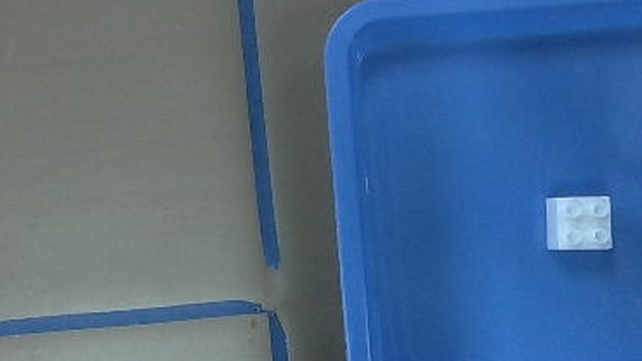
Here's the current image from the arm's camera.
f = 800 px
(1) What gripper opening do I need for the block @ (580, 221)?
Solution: 3.7 cm.
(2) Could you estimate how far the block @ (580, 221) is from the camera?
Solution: 48.8 cm.
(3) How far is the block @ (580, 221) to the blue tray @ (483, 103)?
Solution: 9.4 cm.
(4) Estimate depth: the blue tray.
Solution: 51.4 cm.
